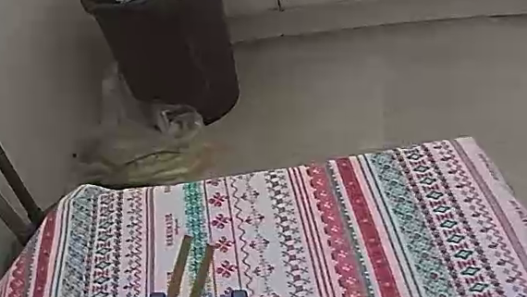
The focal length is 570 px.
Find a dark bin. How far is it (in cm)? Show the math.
Position in the image: (166, 35)
Opposite edges: (109, 46), (227, 28)
Size in pixels = sqrt((227 - 109)^2 + (46 - 28)^2) = 119 px
True size: about 21.5 cm
Distance from the camera = focal length * true size / size in pixels = 570 * 21.5 / 119 = 103.0 cm
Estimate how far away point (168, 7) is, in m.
0.918
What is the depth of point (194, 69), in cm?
101.5
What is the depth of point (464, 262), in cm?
42.0
